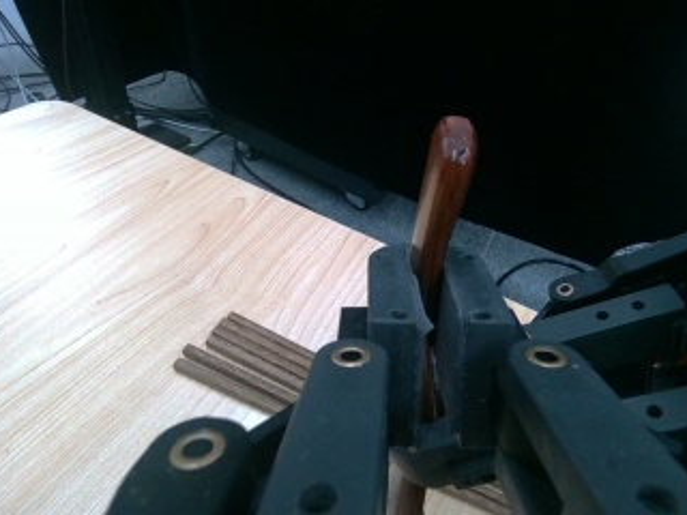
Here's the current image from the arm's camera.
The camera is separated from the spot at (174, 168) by 0.415 meters.
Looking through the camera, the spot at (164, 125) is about 1.555 meters away.
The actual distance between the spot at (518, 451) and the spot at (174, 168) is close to 0.400 meters.
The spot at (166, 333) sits 0.293 meters from the camera.
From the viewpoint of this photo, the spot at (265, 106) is 1.332 meters away.
